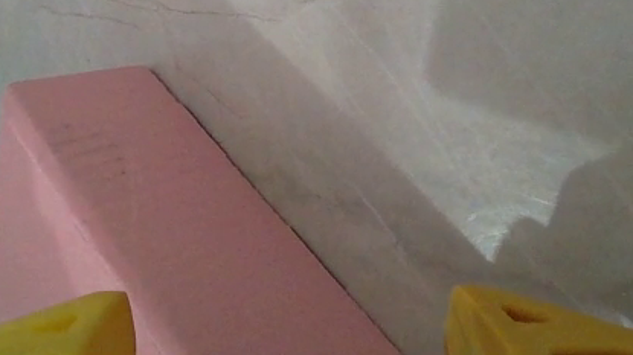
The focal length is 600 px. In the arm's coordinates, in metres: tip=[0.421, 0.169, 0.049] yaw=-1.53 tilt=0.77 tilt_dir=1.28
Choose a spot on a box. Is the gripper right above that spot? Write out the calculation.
Box: pixel (179, 249)
Going straight down, the gripper lands at: (412, 241)
Gap right in the image ≈ -0.039 m
Gap up in the image ≈ -0.004 m
Image right, in the arm's axes = (cos(yaw), sin(yaw)) = (cos(-1.53), sin(-1.53)) = (0.041, -0.999)
Image up, in the arm's axes = (-sin(yaw), cos(yaw)) = (0.999, 0.041)
Move = gap right × image right + gap up × image up = -0.039 × (0.041, -0.999) + (-0.004) × (0.999, 0.041) = (-0.006, 0.039) m
New position = tip + move = (0.421, 0.169) + (-0.006, 0.039) = (0.415, 0.208) m
Distance to move = √((-0.006)² + 0.039²) = 0.039 m
Lined up (within 0.02 m)? 0.039 ≥ 0.02, so no
